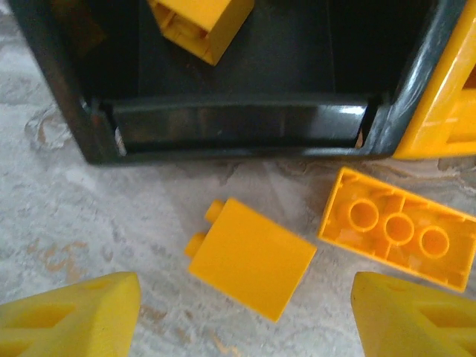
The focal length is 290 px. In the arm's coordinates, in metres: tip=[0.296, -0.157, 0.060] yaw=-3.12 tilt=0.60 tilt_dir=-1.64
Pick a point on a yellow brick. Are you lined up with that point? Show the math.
Yellow brick: pixel (251, 256)
Spot straight below the gripper: (243, 280)
Error right in the picture ≈ 0.003 m
Error up in the picture ≈ 0.008 m
Picture right, in the arm's axes = (cos(yaw), sin(yaw)) = (cos(-3.12), sin(-3.12)) = (-1.000, -0.022)
Picture up, in the arm's axes = (-sin(yaw), cos(yaw)) = (0.022, -1.000)
Move = error right * picture right + error up * picture up = 0.003 * (-1.000, -0.022) + 0.008 * (0.022, -1.000) = (-0.003, -0.008) m
Goal = tip + move = (0.296, -0.157) + (-0.003, -0.008) = (0.293, -0.165) m
Distance to move = sqrt((-0.003)^2 + (-0.008)^2) = 0.009 m
Lined up (within 0.02 m)? 0.009 < 0.02, so yes
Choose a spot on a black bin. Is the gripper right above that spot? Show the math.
Black bin: pixel (238, 126)
Spot straight below the gripper: (243, 280)
Error right in the picture ≈ -0.002 m
Error up in the picture ≈ 0.055 m
Picture right, in the arm's axes = (cos(yaw), sin(yaw)) = (cos(-3.12), sin(-3.12)) = (-1.000, -0.022)
Picture up, in the arm's axes = (-sin(yaw), cos(yaw)) = (0.022, -1.000)
Move = error right * picture right + error up * picture up = -0.002 * (-1.000, -0.022) + 0.055 * (0.022, -1.000) = (0.003, -0.055) m
Goal = tip + move = (0.296, -0.157) + (0.003, -0.055) = (0.299, -0.212) m
Distance to move = sqrt(0.003^2 + (-0.055)^2) = 0.055 m
Lined up (within 0.02 m)? 0.055 >= 0.02, so no
